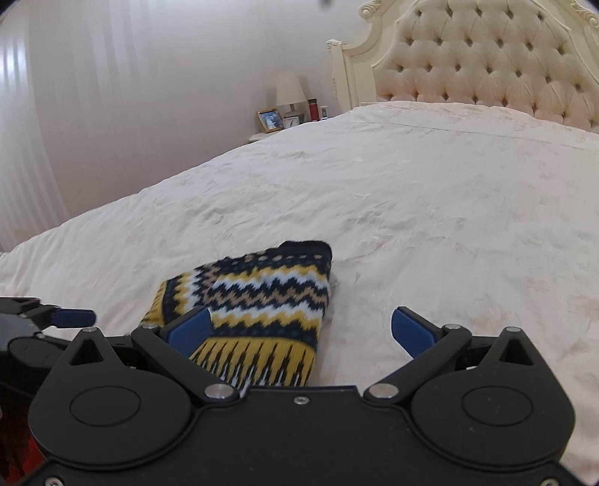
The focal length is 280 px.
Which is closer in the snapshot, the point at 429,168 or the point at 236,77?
the point at 429,168

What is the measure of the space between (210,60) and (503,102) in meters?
1.548

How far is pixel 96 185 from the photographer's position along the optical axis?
1.093 metres

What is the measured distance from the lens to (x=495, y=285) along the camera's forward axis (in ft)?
0.958

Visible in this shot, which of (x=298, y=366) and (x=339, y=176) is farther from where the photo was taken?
(x=339, y=176)

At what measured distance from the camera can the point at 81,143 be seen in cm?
97.1

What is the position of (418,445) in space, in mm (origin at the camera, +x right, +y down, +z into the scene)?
(22, 37, 40)

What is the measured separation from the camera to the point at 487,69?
78.8 centimetres

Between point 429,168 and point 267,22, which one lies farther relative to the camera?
point 267,22

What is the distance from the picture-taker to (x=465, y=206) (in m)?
0.449

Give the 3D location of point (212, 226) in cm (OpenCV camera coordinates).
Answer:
(-18.5, -4.3, 54.5)

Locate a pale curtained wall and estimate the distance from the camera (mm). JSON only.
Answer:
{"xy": [112, 111], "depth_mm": 1034}

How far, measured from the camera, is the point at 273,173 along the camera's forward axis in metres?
0.729

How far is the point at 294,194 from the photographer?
1.966 feet

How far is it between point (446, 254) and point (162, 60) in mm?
1603

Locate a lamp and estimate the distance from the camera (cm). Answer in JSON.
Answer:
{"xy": [290, 93], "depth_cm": 155.2}

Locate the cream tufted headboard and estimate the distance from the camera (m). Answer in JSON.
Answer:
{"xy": [486, 75], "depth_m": 0.806}

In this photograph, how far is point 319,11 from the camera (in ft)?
3.962

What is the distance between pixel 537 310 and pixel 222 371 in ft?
1.155

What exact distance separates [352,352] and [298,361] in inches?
2.81
